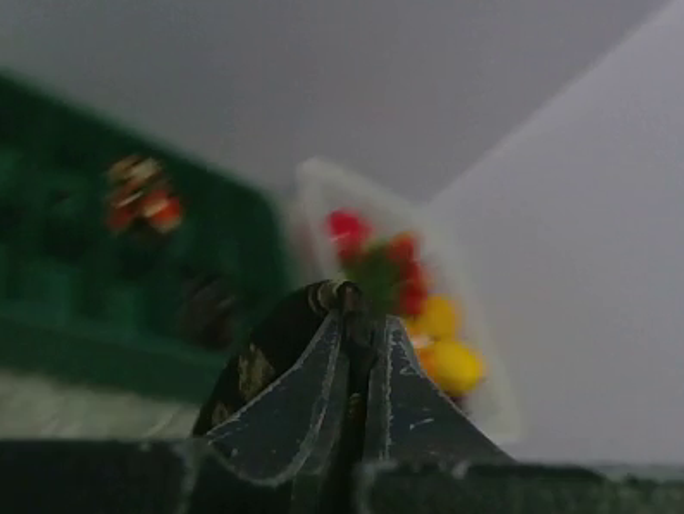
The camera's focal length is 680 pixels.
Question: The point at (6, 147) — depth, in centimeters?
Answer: 61.1

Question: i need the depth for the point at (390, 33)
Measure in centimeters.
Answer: 71.4

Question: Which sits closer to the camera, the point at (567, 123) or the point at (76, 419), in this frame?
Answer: point at (76, 419)

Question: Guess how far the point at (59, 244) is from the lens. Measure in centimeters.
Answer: 57.1

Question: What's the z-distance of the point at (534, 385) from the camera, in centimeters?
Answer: 84.7

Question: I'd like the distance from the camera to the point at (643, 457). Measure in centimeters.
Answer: 74.4

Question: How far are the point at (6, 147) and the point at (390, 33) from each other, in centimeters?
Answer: 38.7

